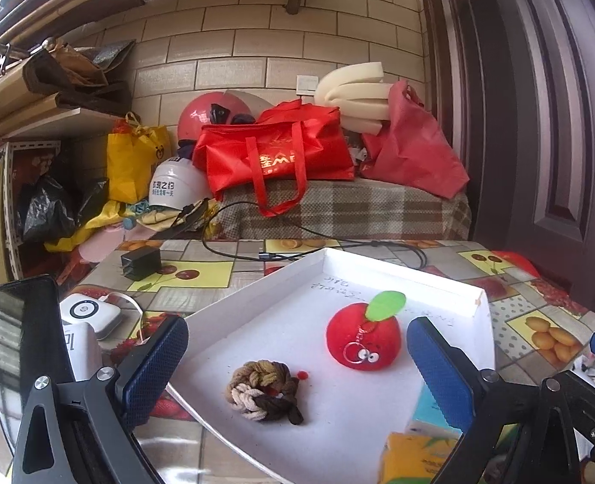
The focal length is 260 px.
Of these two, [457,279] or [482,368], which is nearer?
[482,368]

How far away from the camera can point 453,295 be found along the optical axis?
300 mm

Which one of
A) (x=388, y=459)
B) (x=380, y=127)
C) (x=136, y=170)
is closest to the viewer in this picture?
(x=388, y=459)

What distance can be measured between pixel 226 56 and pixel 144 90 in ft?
1.161

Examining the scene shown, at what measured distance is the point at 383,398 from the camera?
0.180 m

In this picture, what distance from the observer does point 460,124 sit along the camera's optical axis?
0.708 meters

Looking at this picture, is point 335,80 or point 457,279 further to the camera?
point 335,80

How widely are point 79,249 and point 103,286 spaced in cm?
53.5

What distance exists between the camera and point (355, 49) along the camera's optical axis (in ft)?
2.774

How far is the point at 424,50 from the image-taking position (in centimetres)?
84.2

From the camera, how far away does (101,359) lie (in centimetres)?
18.4

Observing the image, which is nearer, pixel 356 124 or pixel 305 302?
pixel 305 302

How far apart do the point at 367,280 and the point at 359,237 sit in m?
0.342

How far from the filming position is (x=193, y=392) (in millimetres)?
176

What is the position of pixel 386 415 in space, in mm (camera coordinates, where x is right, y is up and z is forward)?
(68, -133, 162)

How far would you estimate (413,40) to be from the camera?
2.764 feet

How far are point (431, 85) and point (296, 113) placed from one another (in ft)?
2.084

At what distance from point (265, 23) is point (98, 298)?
107.5cm

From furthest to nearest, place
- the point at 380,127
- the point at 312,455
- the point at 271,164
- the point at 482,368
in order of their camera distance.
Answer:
the point at 380,127, the point at 271,164, the point at 482,368, the point at 312,455

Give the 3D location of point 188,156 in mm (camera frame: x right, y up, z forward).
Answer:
(-322, 253, 706)

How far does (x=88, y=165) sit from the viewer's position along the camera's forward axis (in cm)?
81.3

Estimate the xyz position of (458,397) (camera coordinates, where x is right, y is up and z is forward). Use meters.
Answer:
(0.050, -0.048, 0.061)

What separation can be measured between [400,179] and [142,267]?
64.8 cm
